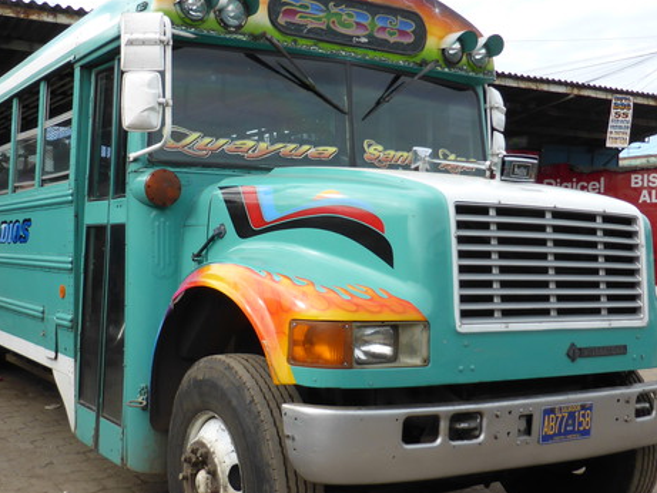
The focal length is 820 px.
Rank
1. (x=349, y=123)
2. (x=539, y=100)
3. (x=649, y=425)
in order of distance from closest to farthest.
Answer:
(x=649, y=425) < (x=349, y=123) < (x=539, y=100)

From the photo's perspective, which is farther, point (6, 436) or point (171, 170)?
point (6, 436)

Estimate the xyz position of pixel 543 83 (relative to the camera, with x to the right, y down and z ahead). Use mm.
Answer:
(3380, -2583, 13451)

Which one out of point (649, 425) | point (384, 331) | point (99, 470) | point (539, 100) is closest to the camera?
point (384, 331)

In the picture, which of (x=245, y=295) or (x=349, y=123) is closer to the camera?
(x=245, y=295)

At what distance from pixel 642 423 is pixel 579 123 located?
14580 mm

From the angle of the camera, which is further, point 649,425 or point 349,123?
point 349,123

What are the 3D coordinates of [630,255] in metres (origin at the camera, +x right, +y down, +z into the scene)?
(1.18, 0.04, 3.36)

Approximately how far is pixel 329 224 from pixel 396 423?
0.75 metres

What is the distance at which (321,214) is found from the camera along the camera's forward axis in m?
3.00

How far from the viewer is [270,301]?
9.15 ft

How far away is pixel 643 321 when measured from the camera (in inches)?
133

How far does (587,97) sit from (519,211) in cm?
1213

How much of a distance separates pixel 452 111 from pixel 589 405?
6.04 feet

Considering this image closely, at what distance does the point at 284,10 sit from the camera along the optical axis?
385 cm

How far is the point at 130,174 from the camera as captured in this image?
12.0 feet

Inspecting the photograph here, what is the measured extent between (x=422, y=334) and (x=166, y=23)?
1622 mm

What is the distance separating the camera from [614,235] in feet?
10.9

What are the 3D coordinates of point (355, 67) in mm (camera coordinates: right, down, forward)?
(126, -866, 4023)

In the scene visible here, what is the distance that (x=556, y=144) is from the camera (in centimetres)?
1900

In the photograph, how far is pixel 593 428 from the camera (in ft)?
10.2

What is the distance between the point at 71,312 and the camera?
13.9 feet

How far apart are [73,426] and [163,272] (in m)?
1.20
